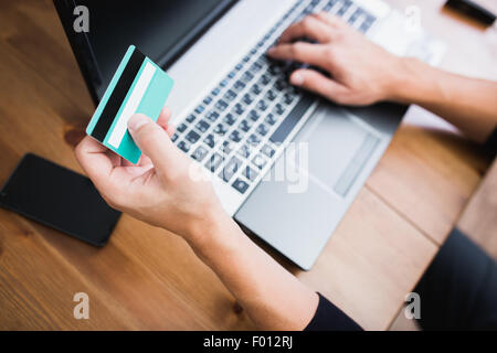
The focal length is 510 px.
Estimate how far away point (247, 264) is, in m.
0.49
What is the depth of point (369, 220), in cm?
57.9
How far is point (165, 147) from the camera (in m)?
0.42
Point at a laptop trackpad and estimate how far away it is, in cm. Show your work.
Position in the image: (334, 148)
Opposite edges: (321, 186), (347, 111)
Size in the image = sqrt((347 - 321)^2 + (186 - 111)^2) = 79 px
Physical size: about 9.1 cm
Depth = focal length * physical size / size in the image = 510 * 9.1 / 79 = 58.7 cm
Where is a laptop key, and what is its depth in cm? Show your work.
Position in the image: (292, 119)
Opposite edges: (273, 142), (310, 96)
Size in the image = sqrt((310 - 273)^2 + (142 - 96)^2) = 59 px
Physical size: about 6.8 cm
Depth = focal length * physical size / size in the image = 510 * 6.8 / 59 = 58.8 cm
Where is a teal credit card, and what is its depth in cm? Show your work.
Position in the image: (129, 102)
Opposite edges: (108, 147), (149, 59)
Size in the image = sqrt((149 - 108)^2 + (147 - 59)^2) = 97 px
Physical size: about 8.3 cm
Depth = focal length * physical size / size in the image = 510 * 8.3 / 97 = 43.6 cm
